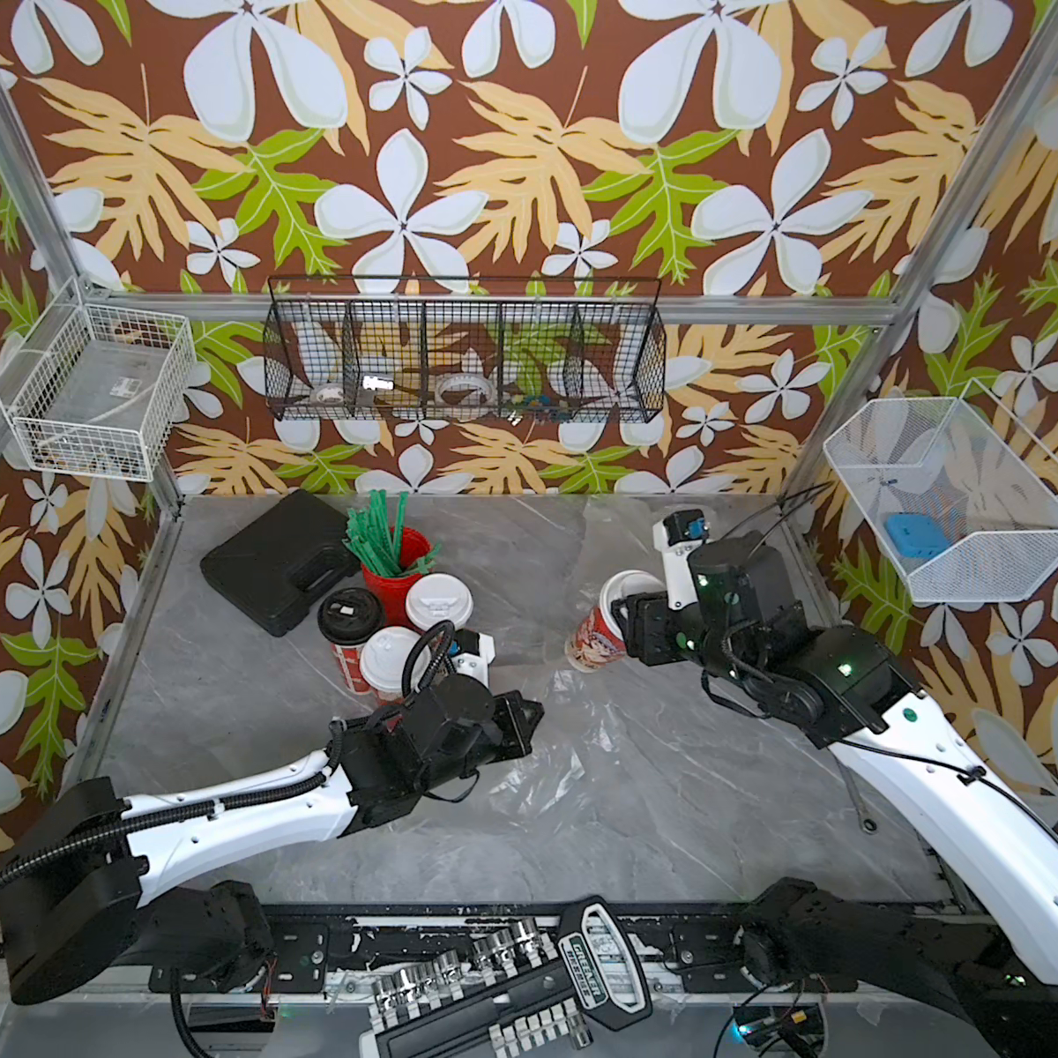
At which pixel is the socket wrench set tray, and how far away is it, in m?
(517, 992), 0.728 m
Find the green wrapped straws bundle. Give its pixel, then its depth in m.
(376, 531), 0.962 m
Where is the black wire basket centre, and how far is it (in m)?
(380, 348), 1.011 m
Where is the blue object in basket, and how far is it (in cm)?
(914, 532), 82.2 cm
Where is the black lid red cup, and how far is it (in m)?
(348, 614), 0.849 m
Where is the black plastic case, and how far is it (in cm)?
(282, 560), 107.3 cm
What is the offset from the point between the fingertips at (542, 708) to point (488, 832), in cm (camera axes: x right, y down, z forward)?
-6.5, 14.2, -1.3
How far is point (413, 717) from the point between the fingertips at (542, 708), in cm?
23.2
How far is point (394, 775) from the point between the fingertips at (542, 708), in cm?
23.9
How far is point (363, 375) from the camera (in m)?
1.003
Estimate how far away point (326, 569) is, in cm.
108.7
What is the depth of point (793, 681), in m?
0.473
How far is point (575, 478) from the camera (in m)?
1.243
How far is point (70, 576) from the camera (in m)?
0.945
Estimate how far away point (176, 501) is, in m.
1.244
